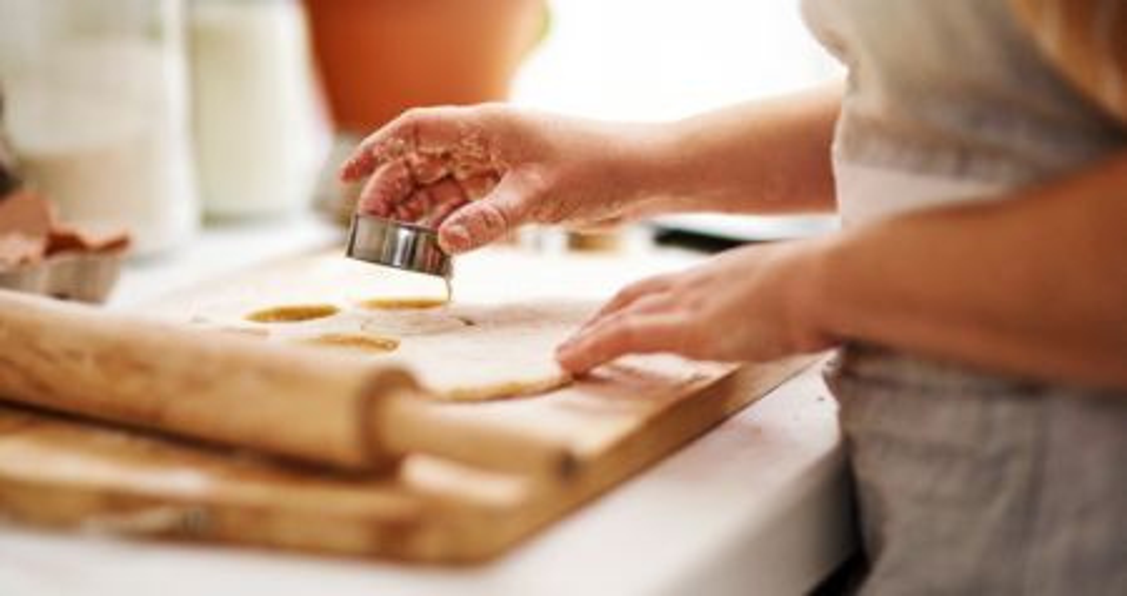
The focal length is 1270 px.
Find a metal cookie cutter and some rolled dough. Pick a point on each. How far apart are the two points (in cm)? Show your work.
Metal cookie cutter: pixel (399, 246), depth ≈ 77.1 cm
Rolled dough: pixel (432, 341), depth ≈ 71.5 cm
Gap in the image plane ≈ 6.2 cm
Depth gap = 77.1 - 71.5 = 5.6 cm
Total distance = √(gap in the image plane² + depth gap²) = √(6.2² + 5.6²) = 8.4 cm
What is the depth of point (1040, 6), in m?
0.518
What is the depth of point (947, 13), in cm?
54.5
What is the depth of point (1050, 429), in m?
0.553
